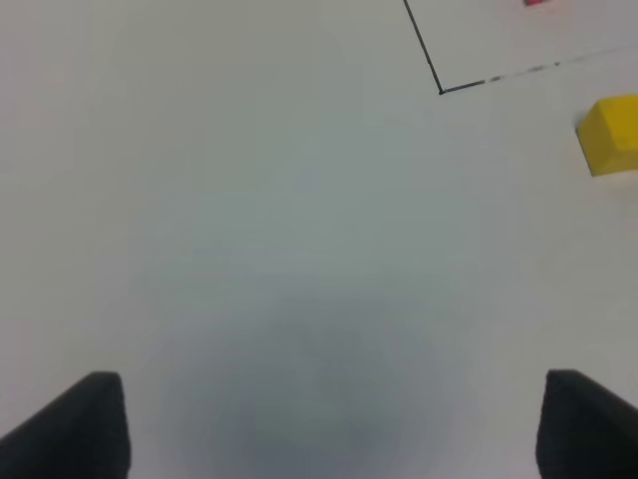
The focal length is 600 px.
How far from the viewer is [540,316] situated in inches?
15.49

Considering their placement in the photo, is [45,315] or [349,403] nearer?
[349,403]

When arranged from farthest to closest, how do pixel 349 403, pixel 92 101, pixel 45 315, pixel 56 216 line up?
pixel 92 101, pixel 56 216, pixel 45 315, pixel 349 403

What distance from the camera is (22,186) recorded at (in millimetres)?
436

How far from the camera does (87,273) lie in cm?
40.8

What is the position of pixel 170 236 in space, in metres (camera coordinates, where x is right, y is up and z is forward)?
(-0.106, 0.005, 0.419)

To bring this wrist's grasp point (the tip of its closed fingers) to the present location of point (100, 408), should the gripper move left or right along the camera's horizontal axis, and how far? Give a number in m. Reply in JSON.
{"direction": "left", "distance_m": 0.043}

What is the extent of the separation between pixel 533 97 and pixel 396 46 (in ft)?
0.375

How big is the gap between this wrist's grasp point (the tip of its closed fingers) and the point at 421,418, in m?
0.260

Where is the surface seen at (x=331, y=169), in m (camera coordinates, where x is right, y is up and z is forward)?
(0.005, 0.054, 0.440)

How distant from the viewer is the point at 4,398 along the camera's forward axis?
373 mm

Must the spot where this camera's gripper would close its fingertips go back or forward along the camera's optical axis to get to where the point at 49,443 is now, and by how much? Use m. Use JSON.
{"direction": "back", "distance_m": 0.033}

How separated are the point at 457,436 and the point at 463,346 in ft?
0.181

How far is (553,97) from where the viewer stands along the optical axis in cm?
46.5

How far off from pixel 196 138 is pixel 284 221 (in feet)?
0.317

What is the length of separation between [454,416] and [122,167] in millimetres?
286

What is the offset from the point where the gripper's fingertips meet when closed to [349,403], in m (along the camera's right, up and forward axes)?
(0.012, -0.068, 0.247)

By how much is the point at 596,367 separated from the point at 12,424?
0.358m

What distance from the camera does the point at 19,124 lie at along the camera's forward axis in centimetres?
45.8

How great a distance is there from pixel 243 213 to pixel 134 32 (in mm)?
192

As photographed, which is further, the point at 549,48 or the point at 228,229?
the point at 549,48

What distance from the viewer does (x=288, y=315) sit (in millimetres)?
394

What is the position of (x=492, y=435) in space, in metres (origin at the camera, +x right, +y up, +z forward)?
(0.100, -0.114, 0.362)

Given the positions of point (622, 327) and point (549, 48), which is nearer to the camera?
point (622, 327)

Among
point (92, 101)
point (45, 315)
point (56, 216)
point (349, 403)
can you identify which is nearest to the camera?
point (349, 403)

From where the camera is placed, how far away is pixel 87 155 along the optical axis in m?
0.447

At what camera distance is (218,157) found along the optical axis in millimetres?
445
